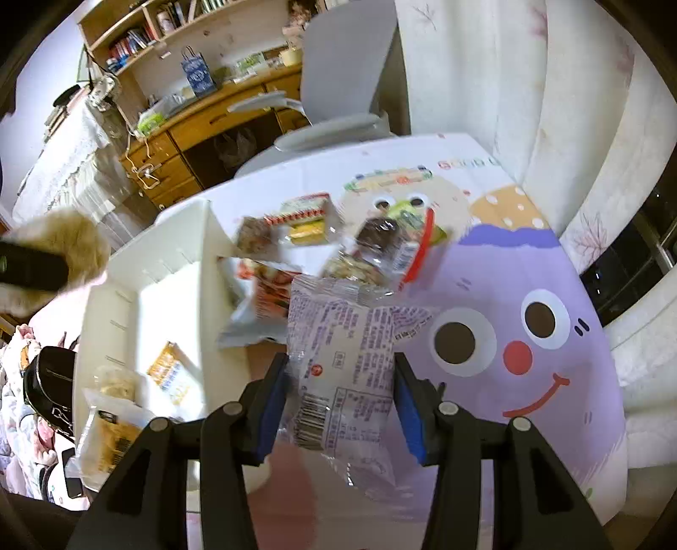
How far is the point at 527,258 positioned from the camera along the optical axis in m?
0.24

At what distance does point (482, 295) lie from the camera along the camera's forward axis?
0.23 metres

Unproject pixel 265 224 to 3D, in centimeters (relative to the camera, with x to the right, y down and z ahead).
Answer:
(-9.5, -8.7, 31.4)

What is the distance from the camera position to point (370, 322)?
10.6cm

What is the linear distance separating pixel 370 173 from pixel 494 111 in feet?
0.83

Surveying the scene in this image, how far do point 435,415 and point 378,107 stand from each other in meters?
0.70

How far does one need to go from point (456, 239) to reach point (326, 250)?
0.15m

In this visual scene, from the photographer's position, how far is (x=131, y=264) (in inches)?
11.48

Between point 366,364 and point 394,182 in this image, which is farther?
point 394,182

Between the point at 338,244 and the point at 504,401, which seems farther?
the point at 338,244

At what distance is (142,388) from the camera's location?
0.25m

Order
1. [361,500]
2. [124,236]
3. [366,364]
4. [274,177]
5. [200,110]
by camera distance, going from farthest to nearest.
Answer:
1. [124,236]
2. [200,110]
3. [274,177]
4. [361,500]
5. [366,364]

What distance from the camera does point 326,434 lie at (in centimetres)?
9.0

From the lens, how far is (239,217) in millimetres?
366

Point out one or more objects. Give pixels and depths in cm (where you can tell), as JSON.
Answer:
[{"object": "orange packet", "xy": [169, 372], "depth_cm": 23.4}, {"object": "barcode", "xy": [311, 421], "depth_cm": 9.1}, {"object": "pale puffed snack", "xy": [114, 381]}, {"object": "counter", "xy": [564, 395]}, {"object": "brown-and-yellow packet", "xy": [106, 436]}]

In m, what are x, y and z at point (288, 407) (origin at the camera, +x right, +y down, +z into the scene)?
(-0.021, 0.046, 0.095)

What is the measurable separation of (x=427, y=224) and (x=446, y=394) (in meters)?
0.16

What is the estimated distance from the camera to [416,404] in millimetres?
78
